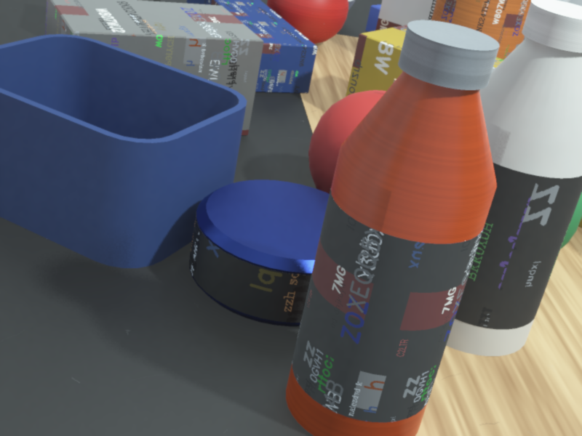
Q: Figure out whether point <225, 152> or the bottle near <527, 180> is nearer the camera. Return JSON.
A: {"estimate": "bottle near <527, 180>"}
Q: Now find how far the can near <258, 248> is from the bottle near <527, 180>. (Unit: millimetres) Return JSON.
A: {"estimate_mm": 116}
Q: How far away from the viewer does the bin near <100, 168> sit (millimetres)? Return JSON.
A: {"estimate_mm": 388}
